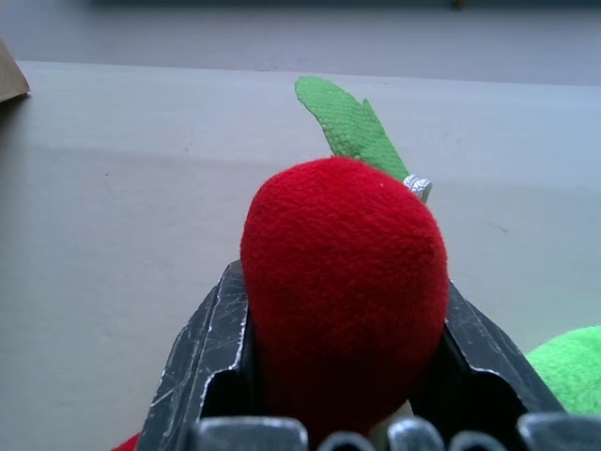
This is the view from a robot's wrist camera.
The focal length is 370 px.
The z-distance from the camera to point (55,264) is 4.5 inches.
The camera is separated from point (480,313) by 2.6 inches.
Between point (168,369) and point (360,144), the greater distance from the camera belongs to point (360,144).
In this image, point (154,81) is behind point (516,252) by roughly 1.8 inches.
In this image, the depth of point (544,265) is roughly 4.4 inches.
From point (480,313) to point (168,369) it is 2.2 inches.
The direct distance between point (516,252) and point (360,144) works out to 2.4 inches.
